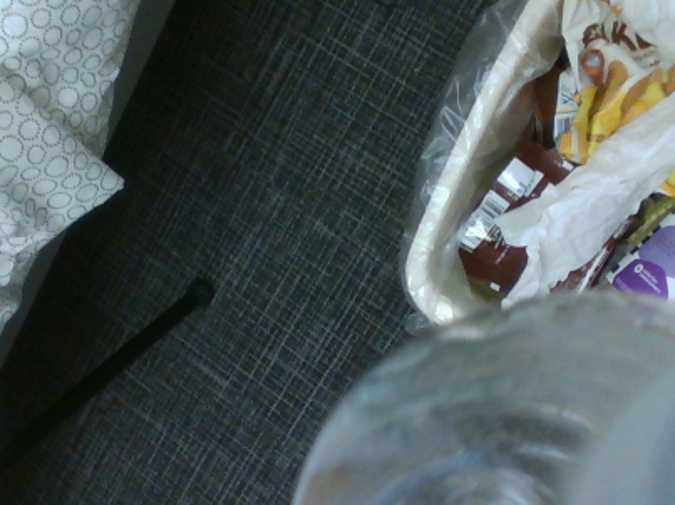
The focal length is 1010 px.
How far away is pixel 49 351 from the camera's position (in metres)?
1.152

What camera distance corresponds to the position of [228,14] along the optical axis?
100.9cm

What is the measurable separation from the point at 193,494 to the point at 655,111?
0.706m

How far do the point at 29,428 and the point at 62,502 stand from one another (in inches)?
14.79

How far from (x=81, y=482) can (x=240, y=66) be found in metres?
0.512

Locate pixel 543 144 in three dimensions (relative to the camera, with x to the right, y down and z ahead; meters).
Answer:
(0.126, -0.066, 0.628)

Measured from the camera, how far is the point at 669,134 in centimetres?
59.6

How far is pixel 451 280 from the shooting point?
631 mm

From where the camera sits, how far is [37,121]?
1.990 feet

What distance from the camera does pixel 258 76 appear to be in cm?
100.7

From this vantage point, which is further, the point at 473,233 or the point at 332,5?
the point at 332,5

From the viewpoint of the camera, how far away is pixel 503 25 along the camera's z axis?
1.911 feet

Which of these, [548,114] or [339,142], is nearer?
[548,114]

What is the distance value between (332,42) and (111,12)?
0.376m

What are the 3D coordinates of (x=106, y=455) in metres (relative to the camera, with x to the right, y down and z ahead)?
(-0.260, 0.229, 1.141)

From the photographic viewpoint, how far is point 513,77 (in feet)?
1.919

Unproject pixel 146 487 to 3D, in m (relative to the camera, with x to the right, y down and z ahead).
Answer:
(-0.212, 0.261, 1.129)

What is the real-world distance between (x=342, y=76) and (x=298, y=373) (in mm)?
308

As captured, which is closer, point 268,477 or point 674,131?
point 674,131

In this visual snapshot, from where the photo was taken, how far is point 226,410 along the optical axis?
1.082 metres

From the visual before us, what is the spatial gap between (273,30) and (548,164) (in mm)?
450
